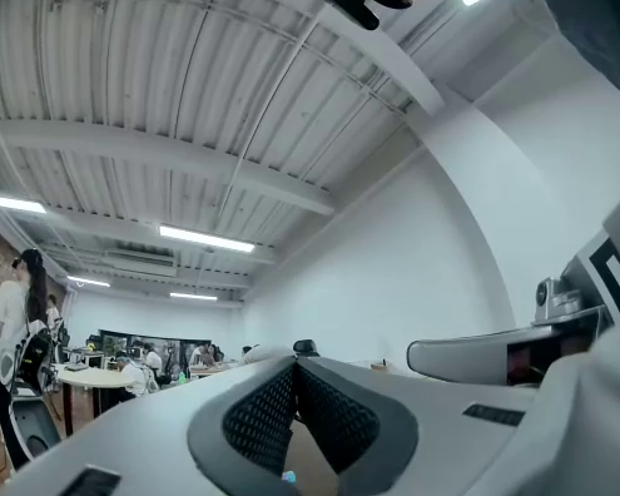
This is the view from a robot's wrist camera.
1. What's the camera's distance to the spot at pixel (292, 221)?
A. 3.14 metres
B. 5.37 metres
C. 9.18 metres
A
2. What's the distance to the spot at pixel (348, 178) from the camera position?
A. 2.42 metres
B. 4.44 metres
A
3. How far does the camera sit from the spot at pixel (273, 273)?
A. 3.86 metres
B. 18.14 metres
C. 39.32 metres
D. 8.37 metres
A
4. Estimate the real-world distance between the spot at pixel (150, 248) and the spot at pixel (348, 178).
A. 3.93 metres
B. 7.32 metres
A
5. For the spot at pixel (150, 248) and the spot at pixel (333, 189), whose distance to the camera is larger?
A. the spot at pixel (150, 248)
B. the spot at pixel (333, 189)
A
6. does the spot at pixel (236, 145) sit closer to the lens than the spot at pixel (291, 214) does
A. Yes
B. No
A
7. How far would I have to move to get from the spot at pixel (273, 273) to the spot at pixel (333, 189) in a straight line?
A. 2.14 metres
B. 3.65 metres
A
